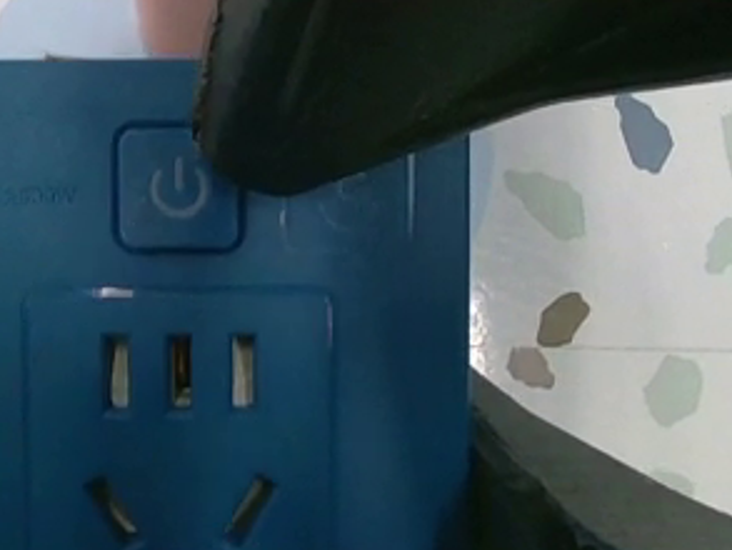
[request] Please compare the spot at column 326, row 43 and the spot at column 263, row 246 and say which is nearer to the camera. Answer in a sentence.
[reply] Of the two, the spot at column 326, row 43 and the spot at column 263, row 246, the one nearest the camera is the spot at column 326, row 43.
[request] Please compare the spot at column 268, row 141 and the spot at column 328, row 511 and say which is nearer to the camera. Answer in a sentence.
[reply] Of the two, the spot at column 268, row 141 and the spot at column 328, row 511, the one nearest the camera is the spot at column 268, row 141.
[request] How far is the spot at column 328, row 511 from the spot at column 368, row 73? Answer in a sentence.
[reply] Measured point to point, the spot at column 328, row 511 and the spot at column 368, row 73 are 2 in apart.
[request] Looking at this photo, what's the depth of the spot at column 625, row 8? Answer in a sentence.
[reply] Seen from the camera, the spot at column 625, row 8 lies at a depth of 3 in.
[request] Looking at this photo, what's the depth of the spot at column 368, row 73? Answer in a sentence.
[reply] The spot at column 368, row 73 lies at roughly 3 in from the camera.
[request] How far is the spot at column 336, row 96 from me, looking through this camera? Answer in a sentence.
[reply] The scene depth at the spot at column 336, row 96 is 3 in.
